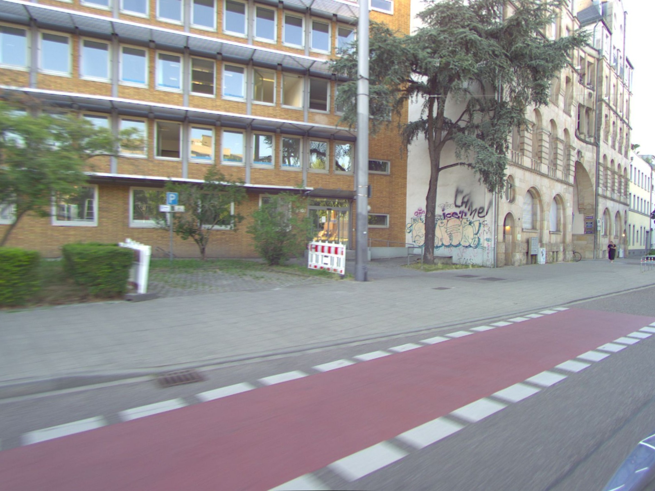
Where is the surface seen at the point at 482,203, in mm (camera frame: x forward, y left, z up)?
(21240, -8108, 2095)

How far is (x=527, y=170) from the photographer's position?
76.5 feet

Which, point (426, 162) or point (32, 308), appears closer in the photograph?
point (32, 308)

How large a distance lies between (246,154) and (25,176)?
11905 mm

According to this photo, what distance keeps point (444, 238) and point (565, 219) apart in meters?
12.1

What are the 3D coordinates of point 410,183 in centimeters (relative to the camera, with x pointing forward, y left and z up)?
(2446, -500, 361)

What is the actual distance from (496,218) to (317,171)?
31.5 ft

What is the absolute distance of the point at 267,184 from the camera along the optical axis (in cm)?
1914

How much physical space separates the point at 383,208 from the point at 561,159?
43.9 feet

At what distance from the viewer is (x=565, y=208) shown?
28.9 metres

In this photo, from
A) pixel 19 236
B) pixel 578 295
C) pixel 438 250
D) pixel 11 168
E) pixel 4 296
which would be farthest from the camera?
pixel 438 250

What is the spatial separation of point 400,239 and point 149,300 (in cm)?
1797

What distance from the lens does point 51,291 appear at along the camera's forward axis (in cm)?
873

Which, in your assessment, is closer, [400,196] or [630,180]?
[400,196]

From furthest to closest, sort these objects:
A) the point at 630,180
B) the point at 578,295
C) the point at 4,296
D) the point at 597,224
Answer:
the point at 630,180, the point at 597,224, the point at 578,295, the point at 4,296

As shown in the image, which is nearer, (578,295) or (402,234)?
(578,295)

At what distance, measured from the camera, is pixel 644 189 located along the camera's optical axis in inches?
1955

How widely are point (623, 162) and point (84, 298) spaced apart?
48.6 m

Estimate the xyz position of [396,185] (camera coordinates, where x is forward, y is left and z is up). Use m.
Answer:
(24.32, -4.09, 3.44)

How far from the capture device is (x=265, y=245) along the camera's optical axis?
53.3 feet

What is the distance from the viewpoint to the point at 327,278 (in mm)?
13021

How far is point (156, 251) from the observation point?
18981mm

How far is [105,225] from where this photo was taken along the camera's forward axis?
1814 centimetres
